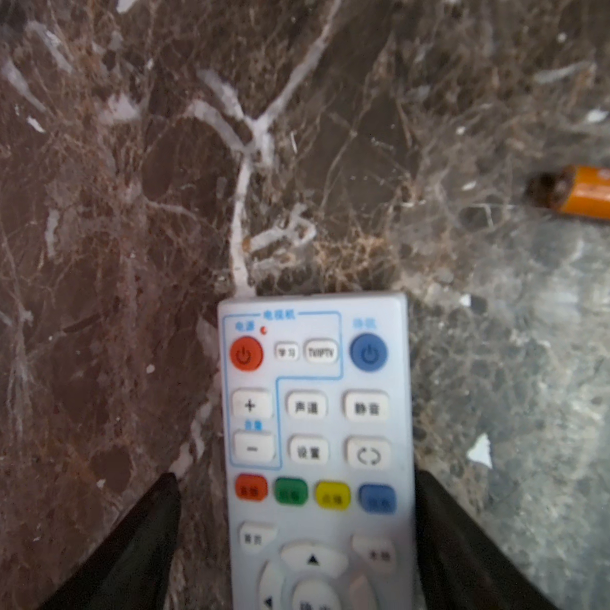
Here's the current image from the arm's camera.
### If a tag for the gripper must sit beside it facing away from the orange strip, should it go on the gripper's right or left side?
left

### Dragging the mouse pointer from the white remote control to the orange strip in this image, which way would it move, left or right?
right

